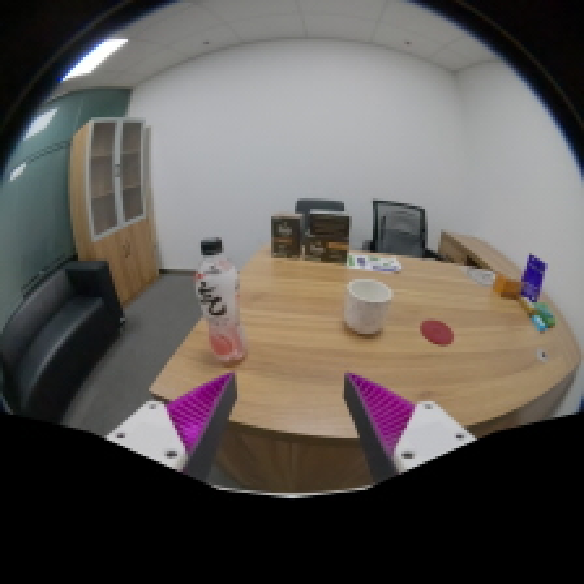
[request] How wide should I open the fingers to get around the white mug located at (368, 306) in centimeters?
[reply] About 8.0 centimeters, judging by the image.
